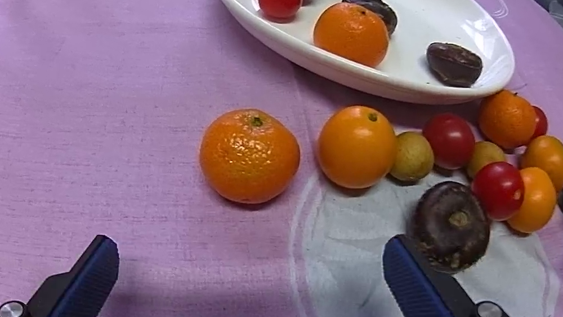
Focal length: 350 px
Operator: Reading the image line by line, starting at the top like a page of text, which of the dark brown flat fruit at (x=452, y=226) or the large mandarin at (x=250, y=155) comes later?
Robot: the dark brown flat fruit
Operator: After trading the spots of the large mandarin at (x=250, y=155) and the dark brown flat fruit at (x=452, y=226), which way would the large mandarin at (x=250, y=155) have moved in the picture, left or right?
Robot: right
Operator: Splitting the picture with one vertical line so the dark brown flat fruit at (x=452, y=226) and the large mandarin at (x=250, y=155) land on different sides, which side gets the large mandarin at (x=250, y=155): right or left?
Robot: left
